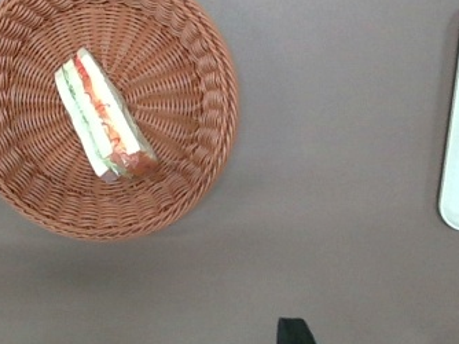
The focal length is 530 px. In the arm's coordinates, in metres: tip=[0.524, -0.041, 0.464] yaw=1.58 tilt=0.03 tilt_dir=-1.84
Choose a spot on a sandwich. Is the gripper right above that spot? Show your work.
Sandwich: at (120, 152)
Going straight down, the gripper lands at: (162, 139)
Offset right in the image ≈ -0.037 m
Offset up in the image ≈ 0.002 m
Image right, in the arm's axes = (cos(yaw), sin(yaw)) = (cos(1.58), sin(1.58)) = (-0.009, 1.000)
Image up, in the arm's axes = (-sin(yaw), cos(yaw)) = (-1.000, -0.009)
Move = offset right · image right + offset up · image up = -0.037 · (-0.009, 1.000) + 0.002 · (-1.000, -0.009) = (-0.002, -0.037) m
Target = tip + move = (0.524, -0.041) + (-0.002, -0.037) = (0.522, -0.078) m
Length of the move = √((-0.002)² + (-0.037)²) = 0.037 m
Lined up (within 0.02 m)? 0.037 ≥ 0.02, so no
